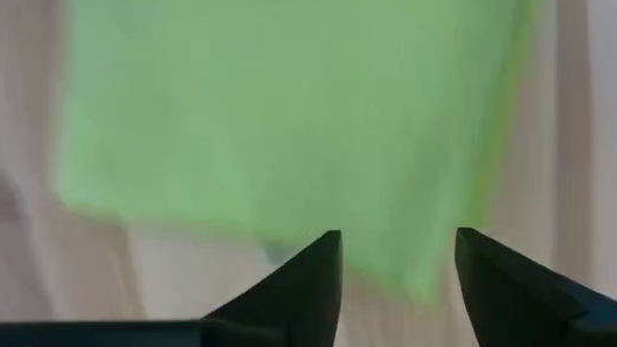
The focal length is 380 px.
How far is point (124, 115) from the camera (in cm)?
14.3
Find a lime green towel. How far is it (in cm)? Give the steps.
Position in the image: (290, 92)
Endpoints: (66, 111), (501, 134)
Apparent size = √((501 - 66)² + (134 - 111)²) = 436 px
Actual size ≈ 16.6 cm
Distance = focal length · actual size / apparent size = 380 · 16.6 / 436 = 14.5 cm
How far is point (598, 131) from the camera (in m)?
0.141
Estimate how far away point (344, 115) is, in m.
0.142
